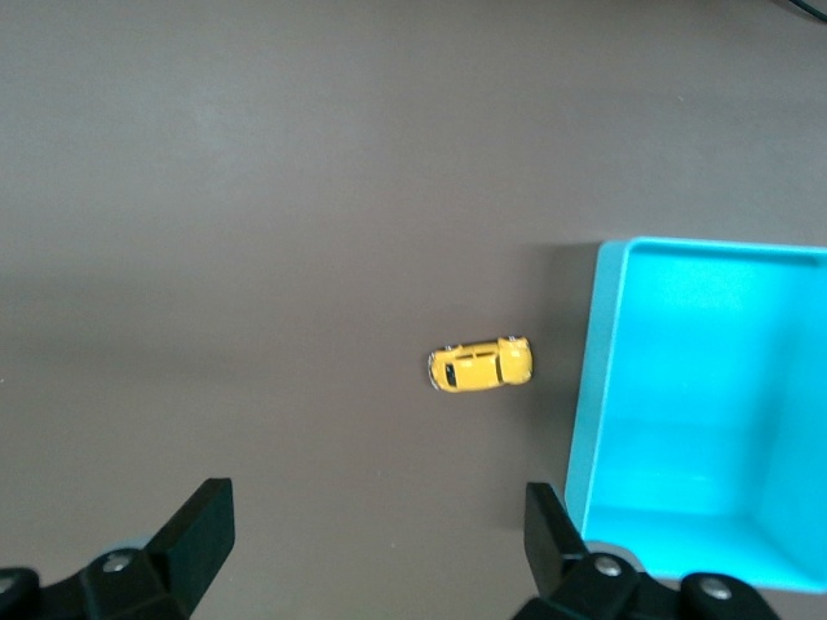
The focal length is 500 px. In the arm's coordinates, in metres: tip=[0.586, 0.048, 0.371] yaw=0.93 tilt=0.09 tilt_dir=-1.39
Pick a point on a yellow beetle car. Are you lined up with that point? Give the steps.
Yellow beetle car: at (481, 367)
Where the gripper would land: (424, 303)
Error right in the picture ~ 0.058 m
Error up in the picture ~ -0.061 m
Picture right, in the arm's axes = (cos(yaw), sin(yaw)) = (cos(0.93), sin(0.93)) = (0.598, 0.802)
Picture up, in the arm's axes = (-sin(yaw), cos(yaw)) = (-0.802, 0.598)
Move = error right * picture right + error up * picture up = 0.058 * (0.598, 0.802) + (-0.061) * (-0.802, 0.598) = (0.084, 0.010) m
Goal = tip + move = (0.586, 0.048) + (0.084, 0.010) = (0.670, 0.058) m
Length of the move = sqrt(0.084**2 + 0.010**2) = 0.085 m
Lined up (within 0.02 m)? 0.085 >= 0.02, so no
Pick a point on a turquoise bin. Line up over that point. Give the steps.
Turquoise bin: at (595, 388)
Where the gripper would land: (424, 303)
Error right in the picture ~ 0.161 m
Error up in the picture ~ -0.068 m
Picture right, in the arm's axes = (cos(yaw), sin(yaw)) = (cos(0.93), sin(0.93)) = (0.598, 0.802)
Picture up, in the arm's axes = (-sin(yaw), cos(yaw)) = (-0.802, 0.598)
Move = error right * picture right + error up * picture up = 0.161 * (0.598, 0.802) + (-0.068) * (-0.802, 0.598) = (0.151, 0.088) m
Goal = tip + move = (0.586, 0.048) + (0.151, 0.088) = (0.737, 0.136) m
Length of the move = sqrt(0.151**2 + 0.088**2) = 0.175 m
Lined up to begin with (within 0.02 m)? 0.175 >= 0.02, so no
